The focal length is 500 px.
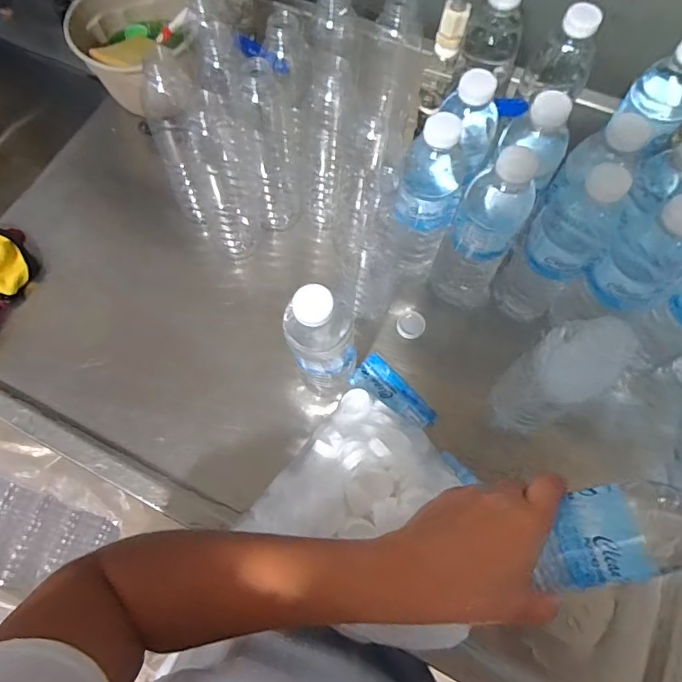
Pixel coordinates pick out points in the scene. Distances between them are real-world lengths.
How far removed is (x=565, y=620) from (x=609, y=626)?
4.1cm

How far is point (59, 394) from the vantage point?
528mm

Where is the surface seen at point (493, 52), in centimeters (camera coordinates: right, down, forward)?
(15.2, -29.2, 54.0)

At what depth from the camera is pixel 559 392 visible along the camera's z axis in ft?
1.385

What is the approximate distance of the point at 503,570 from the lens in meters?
0.307

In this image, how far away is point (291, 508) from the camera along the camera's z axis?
0.449 m

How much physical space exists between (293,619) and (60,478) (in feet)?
1.649

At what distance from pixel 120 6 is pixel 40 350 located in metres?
0.487

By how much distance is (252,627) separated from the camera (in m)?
0.315

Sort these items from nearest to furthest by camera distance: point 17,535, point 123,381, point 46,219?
point 123,381, point 46,219, point 17,535

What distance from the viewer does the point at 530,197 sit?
1.488ft

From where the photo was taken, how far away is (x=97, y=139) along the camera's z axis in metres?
0.684

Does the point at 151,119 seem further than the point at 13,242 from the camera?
No

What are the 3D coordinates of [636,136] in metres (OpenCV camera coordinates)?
(0.239, -0.164, 0.438)

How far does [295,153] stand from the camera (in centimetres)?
60.4

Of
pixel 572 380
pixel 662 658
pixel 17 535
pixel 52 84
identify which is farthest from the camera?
pixel 52 84

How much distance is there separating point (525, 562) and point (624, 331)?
7.05 inches

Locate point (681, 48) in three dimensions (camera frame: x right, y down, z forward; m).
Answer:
(0.301, -0.259, 0.488)

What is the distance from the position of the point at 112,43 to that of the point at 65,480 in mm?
616

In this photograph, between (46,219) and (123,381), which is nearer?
(123,381)

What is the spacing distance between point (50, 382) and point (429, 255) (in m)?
0.456

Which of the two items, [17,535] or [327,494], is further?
[17,535]

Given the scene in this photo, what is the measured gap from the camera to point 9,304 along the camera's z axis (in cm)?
57.9
